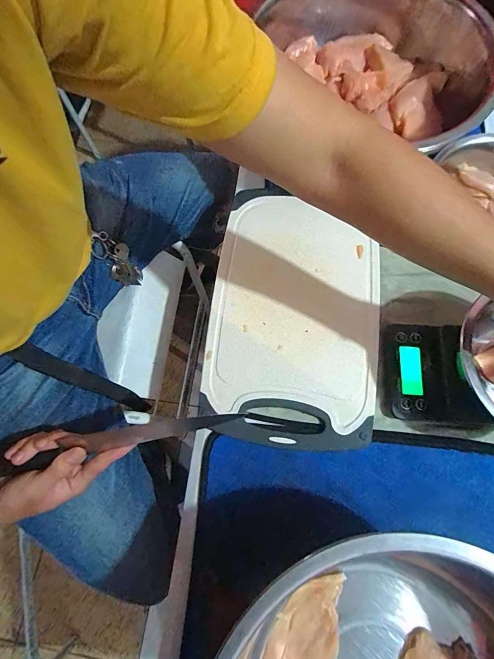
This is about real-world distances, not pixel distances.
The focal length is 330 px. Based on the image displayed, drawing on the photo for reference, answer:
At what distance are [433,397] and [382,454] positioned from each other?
10.0cm

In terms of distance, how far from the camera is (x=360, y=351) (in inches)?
17.88

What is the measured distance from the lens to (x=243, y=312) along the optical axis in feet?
1.550

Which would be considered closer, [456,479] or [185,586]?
[456,479]

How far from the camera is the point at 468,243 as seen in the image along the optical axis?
0.276 meters

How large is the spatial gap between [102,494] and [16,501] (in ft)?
0.323

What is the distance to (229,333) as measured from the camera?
46.4 cm

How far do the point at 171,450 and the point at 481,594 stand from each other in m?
0.692

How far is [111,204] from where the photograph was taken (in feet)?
1.666

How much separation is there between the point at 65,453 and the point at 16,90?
320mm

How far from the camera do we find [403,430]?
1.407 feet

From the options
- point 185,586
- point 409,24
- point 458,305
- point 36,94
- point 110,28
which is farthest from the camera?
point 185,586

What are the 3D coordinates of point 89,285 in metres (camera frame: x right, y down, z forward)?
(-0.221, -0.061, 0.465)

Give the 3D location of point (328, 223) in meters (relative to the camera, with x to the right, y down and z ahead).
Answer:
(0.126, -0.163, 0.510)

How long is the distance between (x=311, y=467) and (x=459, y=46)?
0.702m

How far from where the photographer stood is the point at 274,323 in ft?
1.533

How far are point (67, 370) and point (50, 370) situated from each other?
20 mm

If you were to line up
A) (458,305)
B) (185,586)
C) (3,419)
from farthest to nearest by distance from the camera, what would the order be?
1. (185,586)
2. (458,305)
3. (3,419)

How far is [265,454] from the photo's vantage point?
1.374 feet

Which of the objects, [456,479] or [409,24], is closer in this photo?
[456,479]

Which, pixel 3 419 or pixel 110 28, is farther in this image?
pixel 3 419

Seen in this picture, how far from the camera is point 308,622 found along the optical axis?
0.362m

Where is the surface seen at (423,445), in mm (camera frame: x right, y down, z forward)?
(225, 148, 423)
